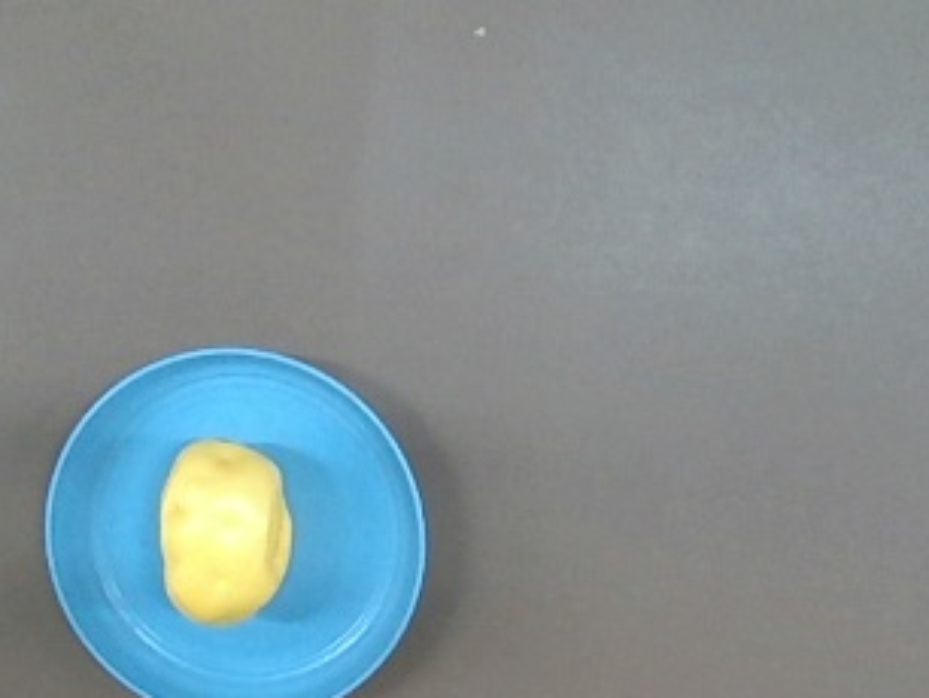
### After exchanging the two side halves of this picture, would the left half contain the yellow potato?
no

### Which side should I shove the yellow potato from, left or right, so it slides out of the frame across the closer side edge?
right

### Which would take more wrapping paper to cover completely, the yellow potato or the light-blue plate at (332, 623)?
the light-blue plate

### If someone claimed the light-blue plate at (332, 623) is smaller than the yellow potato, would they be in error?
yes

